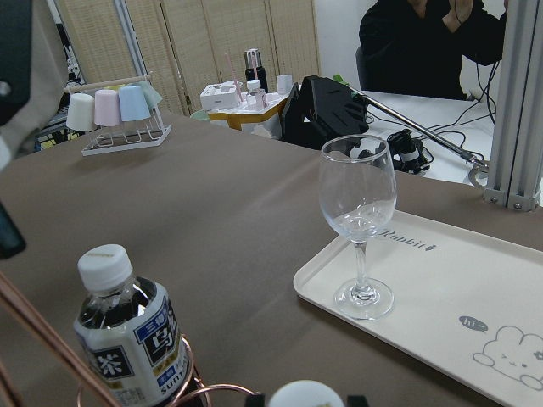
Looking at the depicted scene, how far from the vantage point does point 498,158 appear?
1.814 ft

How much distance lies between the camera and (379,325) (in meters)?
0.43

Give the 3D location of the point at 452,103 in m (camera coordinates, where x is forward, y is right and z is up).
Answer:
(1.273, 0.585, 0.323)

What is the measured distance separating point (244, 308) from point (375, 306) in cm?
15.8

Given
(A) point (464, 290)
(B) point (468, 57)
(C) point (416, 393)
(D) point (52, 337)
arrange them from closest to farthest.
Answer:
(D) point (52, 337), (C) point (416, 393), (A) point (464, 290), (B) point (468, 57)

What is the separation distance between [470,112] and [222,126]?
2.435 ft

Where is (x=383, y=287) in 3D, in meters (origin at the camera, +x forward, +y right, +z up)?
(0.475, 0.135, -0.104)

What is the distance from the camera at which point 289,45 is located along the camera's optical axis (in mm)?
2449

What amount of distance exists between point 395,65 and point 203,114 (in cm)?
76.2

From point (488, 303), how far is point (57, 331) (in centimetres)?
52.7

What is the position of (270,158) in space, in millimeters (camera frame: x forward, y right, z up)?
(873, -5, 98)

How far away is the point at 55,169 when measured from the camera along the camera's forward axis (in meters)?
1.04

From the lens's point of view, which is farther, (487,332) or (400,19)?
(400,19)

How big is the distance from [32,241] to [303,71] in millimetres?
2183

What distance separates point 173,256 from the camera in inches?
24.05

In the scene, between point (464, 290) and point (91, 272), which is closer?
point (91, 272)

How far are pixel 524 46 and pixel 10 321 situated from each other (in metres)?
0.76

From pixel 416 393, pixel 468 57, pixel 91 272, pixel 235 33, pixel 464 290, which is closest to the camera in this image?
pixel 91 272

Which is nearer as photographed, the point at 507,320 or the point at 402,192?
the point at 507,320

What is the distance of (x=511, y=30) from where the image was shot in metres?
0.47

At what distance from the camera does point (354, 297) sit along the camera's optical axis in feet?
1.52

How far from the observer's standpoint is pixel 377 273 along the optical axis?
501mm

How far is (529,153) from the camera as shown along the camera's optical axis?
52.2 cm
